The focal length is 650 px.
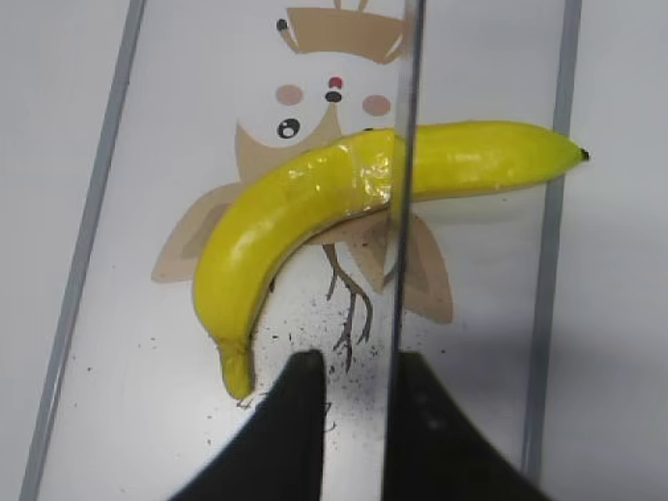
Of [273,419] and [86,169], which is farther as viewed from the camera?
[86,169]

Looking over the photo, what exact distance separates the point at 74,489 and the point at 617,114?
302 millimetres

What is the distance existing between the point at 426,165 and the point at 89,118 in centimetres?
16.8

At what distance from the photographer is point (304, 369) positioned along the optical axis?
0.11 m

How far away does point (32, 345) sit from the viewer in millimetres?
308

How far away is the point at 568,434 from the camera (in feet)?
0.95

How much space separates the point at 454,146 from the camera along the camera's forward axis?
273mm

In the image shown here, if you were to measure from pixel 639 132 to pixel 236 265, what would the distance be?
0.650 feet

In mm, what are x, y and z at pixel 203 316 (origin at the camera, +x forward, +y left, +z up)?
(279, 56, -28)

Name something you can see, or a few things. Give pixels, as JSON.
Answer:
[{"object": "thin blade", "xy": [409, 132]}]

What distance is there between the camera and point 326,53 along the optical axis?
12.39 inches

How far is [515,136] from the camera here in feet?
0.89

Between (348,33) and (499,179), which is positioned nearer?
(499,179)

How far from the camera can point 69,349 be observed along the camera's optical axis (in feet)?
0.99

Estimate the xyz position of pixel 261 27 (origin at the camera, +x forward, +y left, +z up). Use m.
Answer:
(0.319, 0.036, 0.110)

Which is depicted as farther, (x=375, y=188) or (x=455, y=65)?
(x=455, y=65)

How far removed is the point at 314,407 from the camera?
0.325 ft

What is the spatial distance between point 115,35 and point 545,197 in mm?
225
